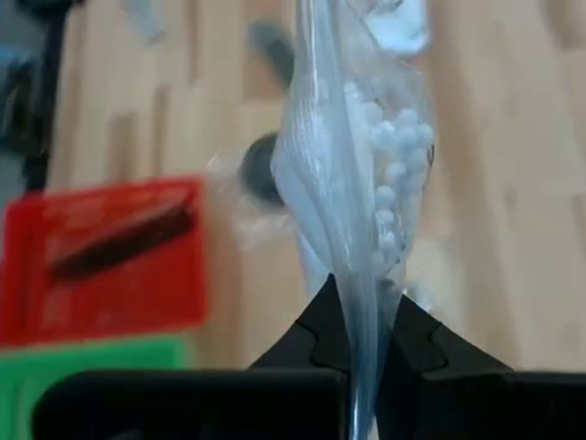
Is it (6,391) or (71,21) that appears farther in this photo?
(71,21)

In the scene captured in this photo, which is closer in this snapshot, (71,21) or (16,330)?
(16,330)

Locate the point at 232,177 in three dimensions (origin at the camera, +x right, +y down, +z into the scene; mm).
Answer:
(-54, -38, 367)

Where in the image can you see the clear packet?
[354,322]

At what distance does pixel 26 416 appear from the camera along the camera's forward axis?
0.319 metres

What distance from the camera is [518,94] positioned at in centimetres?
36.5

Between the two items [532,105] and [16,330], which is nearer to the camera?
[16,330]

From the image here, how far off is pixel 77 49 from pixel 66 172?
0.455 feet

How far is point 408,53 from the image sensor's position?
0.376 meters

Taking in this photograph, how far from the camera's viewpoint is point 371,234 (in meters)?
0.088

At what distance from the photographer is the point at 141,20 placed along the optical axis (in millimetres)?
420

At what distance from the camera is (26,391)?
32.3 cm

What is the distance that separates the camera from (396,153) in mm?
93

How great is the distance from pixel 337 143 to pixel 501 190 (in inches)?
11.98

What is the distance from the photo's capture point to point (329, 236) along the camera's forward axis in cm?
9.1

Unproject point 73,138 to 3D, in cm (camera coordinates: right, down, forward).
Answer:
(-21.0, -7.8, 39.4)

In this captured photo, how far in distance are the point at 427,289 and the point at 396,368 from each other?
275mm

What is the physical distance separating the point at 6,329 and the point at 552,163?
46.7 centimetres
